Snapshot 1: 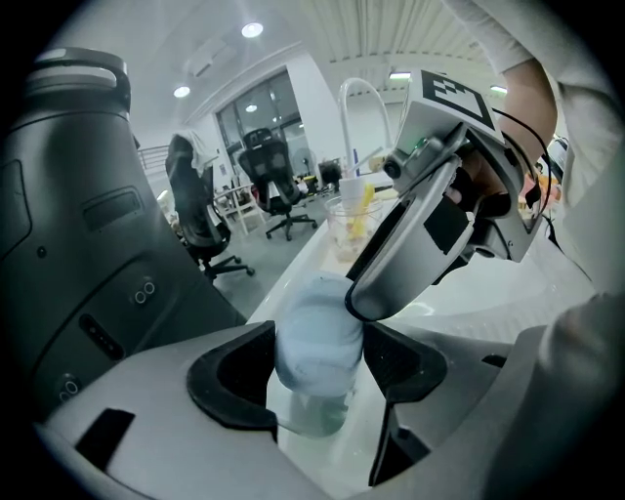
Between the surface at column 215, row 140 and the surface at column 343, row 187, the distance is 678.4 cm.
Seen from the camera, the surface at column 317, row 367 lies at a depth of 6.3 cm.
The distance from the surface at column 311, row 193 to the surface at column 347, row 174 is 409.2 cm.
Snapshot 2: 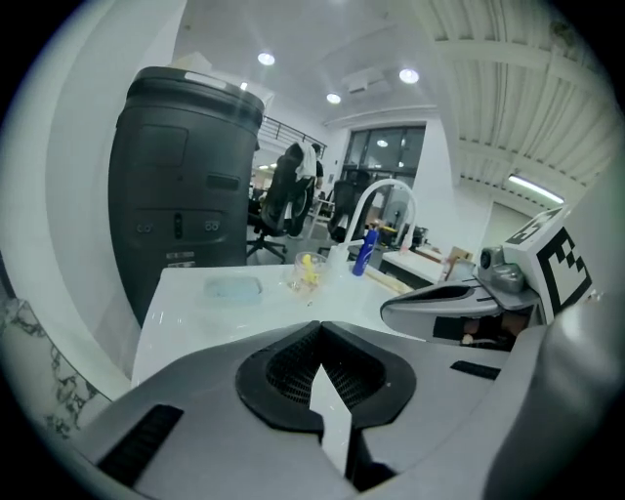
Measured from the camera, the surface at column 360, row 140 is 521.5 cm away.
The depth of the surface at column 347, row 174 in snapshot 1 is 28.7 cm.
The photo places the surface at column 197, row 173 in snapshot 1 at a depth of 73.1 cm.
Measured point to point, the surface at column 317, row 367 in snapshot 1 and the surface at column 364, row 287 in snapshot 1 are 4.7 cm apart.
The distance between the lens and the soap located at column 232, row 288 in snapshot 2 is 29.6 cm.
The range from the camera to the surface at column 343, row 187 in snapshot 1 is 28.2 cm.
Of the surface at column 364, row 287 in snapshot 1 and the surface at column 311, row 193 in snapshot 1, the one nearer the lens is the surface at column 364, row 287 in snapshot 1.
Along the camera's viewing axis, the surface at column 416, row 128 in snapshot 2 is 358.0 cm out.
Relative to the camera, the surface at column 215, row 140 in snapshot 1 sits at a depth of 417.4 cm.
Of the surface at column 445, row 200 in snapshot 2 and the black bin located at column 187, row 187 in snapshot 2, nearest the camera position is the black bin located at column 187, row 187 in snapshot 2.
